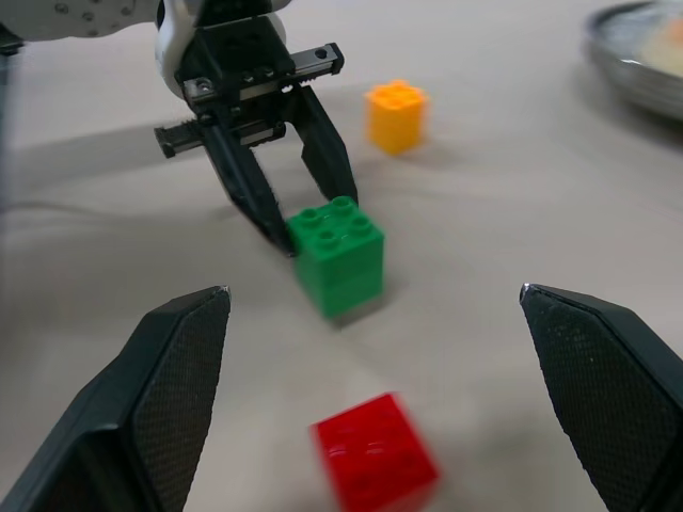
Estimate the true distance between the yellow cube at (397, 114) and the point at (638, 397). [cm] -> roughly 24.3cm
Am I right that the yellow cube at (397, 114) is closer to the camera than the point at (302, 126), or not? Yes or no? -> no
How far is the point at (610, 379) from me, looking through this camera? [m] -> roughly 0.070m
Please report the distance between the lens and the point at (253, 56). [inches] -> roughly 7.7in
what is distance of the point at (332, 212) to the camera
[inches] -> roughly 7.3in
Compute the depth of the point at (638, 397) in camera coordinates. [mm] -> roughly 64mm
